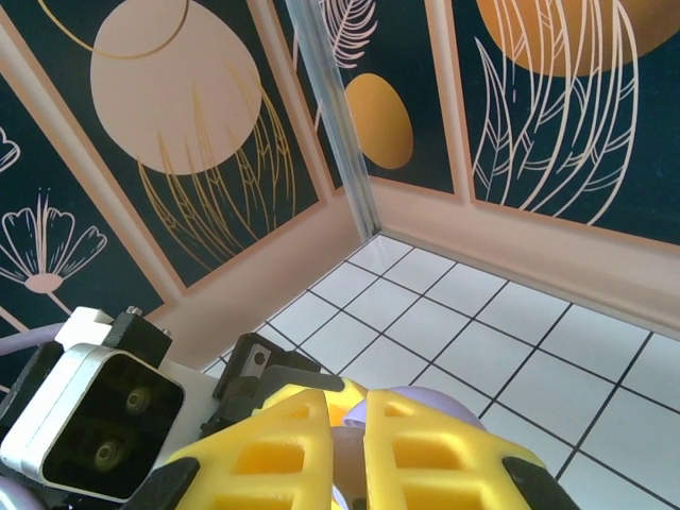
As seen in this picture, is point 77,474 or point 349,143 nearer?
point 77,474

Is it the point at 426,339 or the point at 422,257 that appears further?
the point at 422,257

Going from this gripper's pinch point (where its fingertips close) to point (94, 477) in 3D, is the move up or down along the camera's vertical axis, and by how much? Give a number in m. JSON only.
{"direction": "down", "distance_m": 0.034}

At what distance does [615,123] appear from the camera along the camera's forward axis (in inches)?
18.09

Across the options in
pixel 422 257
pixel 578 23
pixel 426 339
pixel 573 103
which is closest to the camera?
pixel 578 23

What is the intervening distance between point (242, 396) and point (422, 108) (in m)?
0.59

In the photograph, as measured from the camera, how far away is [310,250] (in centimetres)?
87.3

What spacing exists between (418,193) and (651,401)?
0.47 meters

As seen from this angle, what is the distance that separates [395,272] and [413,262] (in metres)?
0.04

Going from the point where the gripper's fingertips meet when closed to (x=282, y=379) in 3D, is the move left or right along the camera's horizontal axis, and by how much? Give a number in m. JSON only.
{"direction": "left", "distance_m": 0.025}

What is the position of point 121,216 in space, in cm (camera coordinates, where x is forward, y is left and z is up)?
(63.4, 33.1, 6.6)

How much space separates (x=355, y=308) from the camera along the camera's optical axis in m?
0.73

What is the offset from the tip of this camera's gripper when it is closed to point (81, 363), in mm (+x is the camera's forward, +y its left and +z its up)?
(42, 86, 0)

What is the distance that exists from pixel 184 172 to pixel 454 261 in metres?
0.48

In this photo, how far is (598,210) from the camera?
533 mm

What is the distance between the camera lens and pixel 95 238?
619 millimetres

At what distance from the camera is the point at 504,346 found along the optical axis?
0.58 metres

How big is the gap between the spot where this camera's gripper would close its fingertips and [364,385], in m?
0.52

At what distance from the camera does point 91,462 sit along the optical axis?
0.13 metres

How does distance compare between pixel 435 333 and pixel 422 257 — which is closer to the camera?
pixel 435 333

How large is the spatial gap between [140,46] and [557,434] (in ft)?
2.40

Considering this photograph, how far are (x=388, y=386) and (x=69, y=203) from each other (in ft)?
1.69

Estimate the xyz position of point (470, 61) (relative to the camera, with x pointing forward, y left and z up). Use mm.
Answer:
(548, -172, 261)

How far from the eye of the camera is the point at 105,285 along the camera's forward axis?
2.116 ft

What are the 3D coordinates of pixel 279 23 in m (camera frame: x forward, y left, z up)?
(0.695, 0.100, 0.393)

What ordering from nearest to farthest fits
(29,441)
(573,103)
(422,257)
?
(29,441)
(573,103)
(422,257)

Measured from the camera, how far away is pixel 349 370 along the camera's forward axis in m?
0.62
